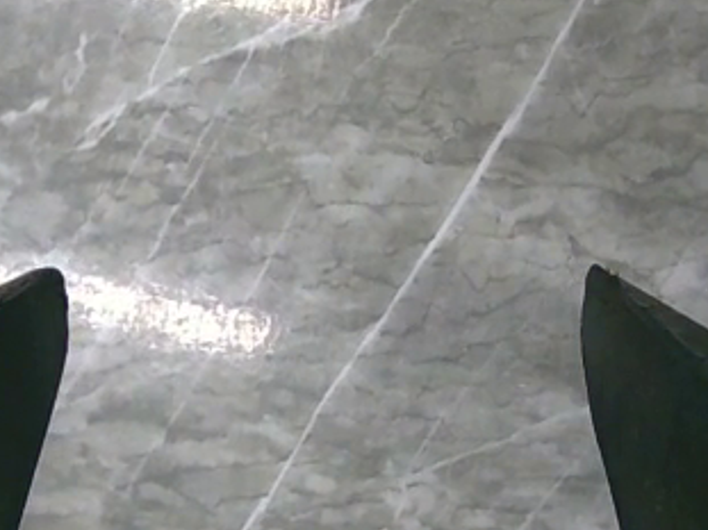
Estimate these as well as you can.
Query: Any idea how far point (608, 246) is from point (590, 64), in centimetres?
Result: 5.5 cm
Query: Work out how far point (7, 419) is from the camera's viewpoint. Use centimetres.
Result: 12.7 cm
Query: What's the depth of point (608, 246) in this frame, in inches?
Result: 10.8 in
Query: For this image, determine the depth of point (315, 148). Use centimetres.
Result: 27.9 cm
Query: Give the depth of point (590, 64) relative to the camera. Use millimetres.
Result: 264 mm
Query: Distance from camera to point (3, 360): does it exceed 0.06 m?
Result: yes
